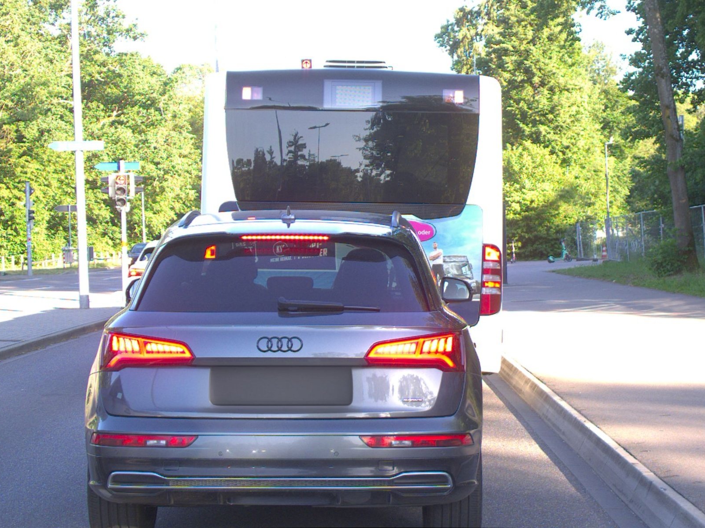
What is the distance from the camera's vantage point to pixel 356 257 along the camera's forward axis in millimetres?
6969

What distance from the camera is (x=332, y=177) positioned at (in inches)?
484

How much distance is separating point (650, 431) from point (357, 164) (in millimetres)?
3431

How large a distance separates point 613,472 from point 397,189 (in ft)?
12.0

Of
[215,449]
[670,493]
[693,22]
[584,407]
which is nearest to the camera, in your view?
[215,449]

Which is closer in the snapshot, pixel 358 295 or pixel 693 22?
pixel 358 295

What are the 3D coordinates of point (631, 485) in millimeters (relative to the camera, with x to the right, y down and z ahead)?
(1641, 1301, 8877)

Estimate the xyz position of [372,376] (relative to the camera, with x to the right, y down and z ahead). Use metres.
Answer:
(0.09, 0.49, 6.64)

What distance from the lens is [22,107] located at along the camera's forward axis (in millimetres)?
69608

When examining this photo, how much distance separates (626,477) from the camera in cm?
908

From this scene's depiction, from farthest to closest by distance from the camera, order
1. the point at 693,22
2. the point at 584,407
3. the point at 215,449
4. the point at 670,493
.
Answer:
the point at 693,22, the point at 584,407, the point at 670,493, the point at 215,449

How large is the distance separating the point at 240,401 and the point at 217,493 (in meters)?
0.41

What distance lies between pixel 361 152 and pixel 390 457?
602 centimetres

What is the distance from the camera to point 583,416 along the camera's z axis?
11.4 meters

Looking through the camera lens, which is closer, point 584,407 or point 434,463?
point 434,463

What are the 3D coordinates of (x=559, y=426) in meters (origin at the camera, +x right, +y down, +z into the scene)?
(1.67, 1.31, 12.19)

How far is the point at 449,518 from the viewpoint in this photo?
6917 mm

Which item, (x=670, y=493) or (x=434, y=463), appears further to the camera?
(x=670, y=493)

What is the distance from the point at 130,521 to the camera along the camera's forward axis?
708 cm

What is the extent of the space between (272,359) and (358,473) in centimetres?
62

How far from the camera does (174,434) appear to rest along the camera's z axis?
6530 mm

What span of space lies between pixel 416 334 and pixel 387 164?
5.80 m

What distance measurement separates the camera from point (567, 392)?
13039 millimetres
